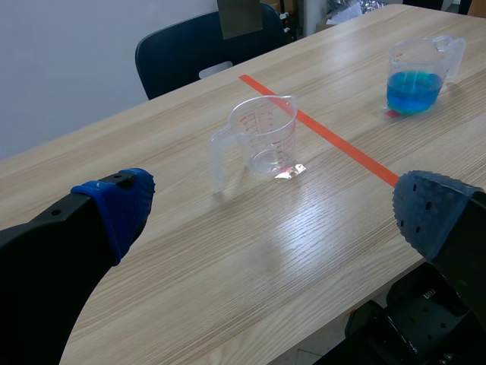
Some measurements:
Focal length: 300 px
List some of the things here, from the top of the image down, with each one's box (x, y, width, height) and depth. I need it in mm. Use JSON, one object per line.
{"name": "black chair", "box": [135, 4, 153, 96], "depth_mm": 814}
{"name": "cardboard box", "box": [316, 19, 20, 14], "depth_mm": 2269}
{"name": "clear plastic measuring cup", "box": [387, 36, 79, 78], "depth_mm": 434}
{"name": "red tape strip", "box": [239, 75, 160, 113], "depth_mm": 397}
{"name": "clear plastic measuring cup", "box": [209, 96, 89, 96], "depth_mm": 452}

